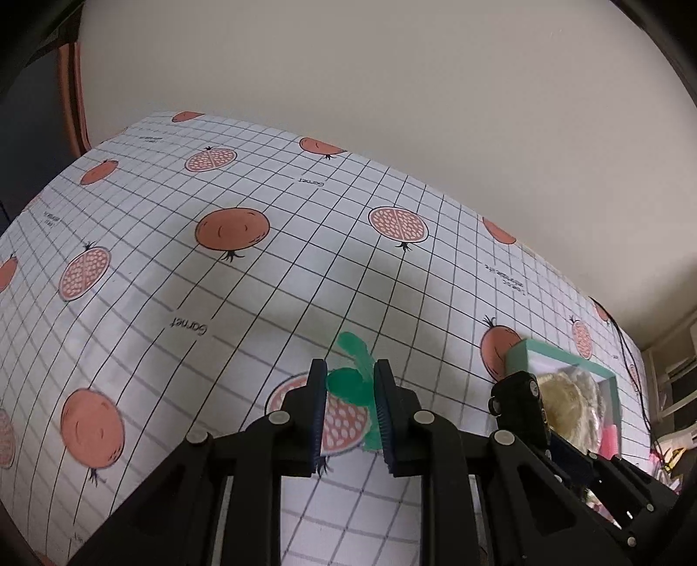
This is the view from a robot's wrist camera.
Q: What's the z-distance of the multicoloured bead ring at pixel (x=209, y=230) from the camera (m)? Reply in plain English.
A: I can't answer that: there isn't a multicoloured bead ring in the photo.
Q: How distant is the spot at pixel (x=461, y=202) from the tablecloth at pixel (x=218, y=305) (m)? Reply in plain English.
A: Around 0.363m, point to point.
